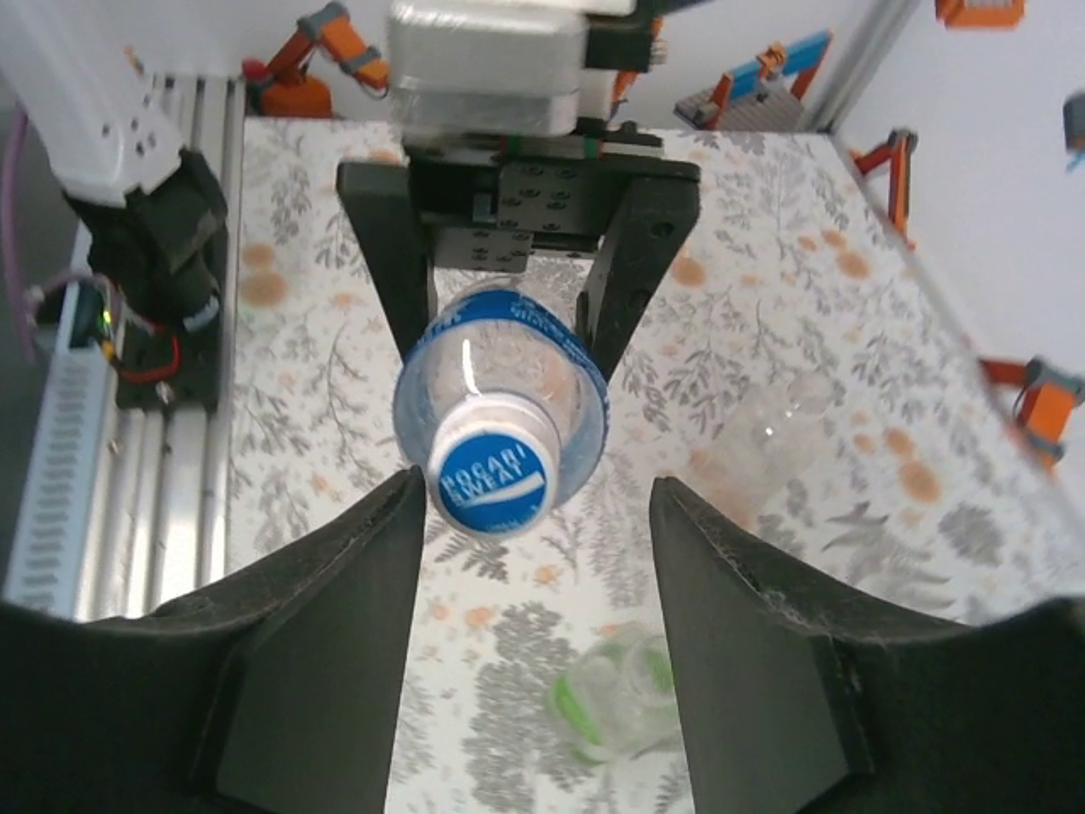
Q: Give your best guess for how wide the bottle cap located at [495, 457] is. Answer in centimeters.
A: 2.8 centimetres.
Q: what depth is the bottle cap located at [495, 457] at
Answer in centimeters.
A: 14.6 centimetres.
